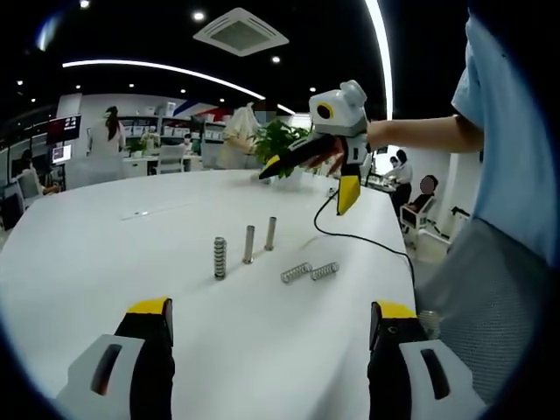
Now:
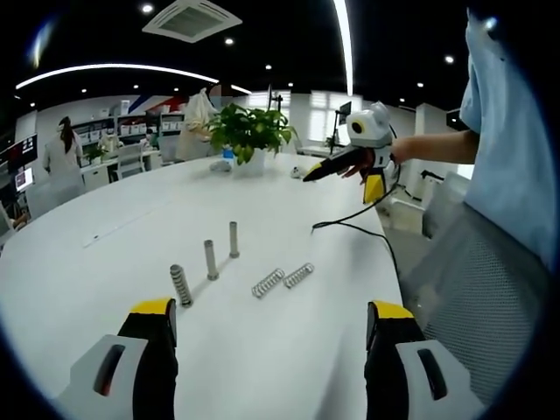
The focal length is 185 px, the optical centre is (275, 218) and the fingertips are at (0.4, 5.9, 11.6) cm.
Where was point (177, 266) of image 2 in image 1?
[221, 238]
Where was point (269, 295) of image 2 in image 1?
[296, 283]
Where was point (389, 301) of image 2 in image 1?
[394, 302]
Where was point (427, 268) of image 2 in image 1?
[441, 280]
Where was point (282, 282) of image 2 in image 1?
[309, 274]
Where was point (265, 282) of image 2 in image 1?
[294, 270]
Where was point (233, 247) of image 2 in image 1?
[269, 241]
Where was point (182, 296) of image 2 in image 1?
[218, 268]
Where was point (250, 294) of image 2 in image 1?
[279, 279]
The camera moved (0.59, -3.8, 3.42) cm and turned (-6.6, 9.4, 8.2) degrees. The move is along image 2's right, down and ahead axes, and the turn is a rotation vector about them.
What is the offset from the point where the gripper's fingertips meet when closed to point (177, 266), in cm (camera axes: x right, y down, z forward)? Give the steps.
In image 1: (221, 238)
Lens distortion: too large to triangulate
Depth by eye ≈ 16.7 cm
Right of the camera ≈ -10.1 cm
Down from the camera ≈ 5.0 cm
From the fingertips = (right, down, depth) - fingertips = (-10.1, 5.0, 16.7) - (0.4, 5.9, 11.6) = (-10.5, -0.9, 5.1) cm
Between the fingers? no
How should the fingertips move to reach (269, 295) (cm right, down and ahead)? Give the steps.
In image 1: (296, 283)
Lens distortion: small
With the camera's turn undone = (296, 283) rotated by (6.6, -9.4, -8.2) degrees = (273, 258)
Disparity in y = 258 - 295 = -37 px
Pixels from centre = 258 - 218 = 40 px
Depth = (focal length · move down - pixels from centre · move ahead) / disparity = (185 · (-3.8) - 40 · 3.42) / (-37) = (-703 - 136.8) / (-37) = -839.8 / (-37) = 22.7 cm
Right of the camera ≈ -0.8 cm
Down from the camera ≈ 10.1 cm
From the fingertips = (right, down, depth) - fingertips = (-0.8, 10.1, 22.7) - (0.4, 5.9, 11.6) = (-1.2, 4.2, 11.1) cm
Between the fingers? no
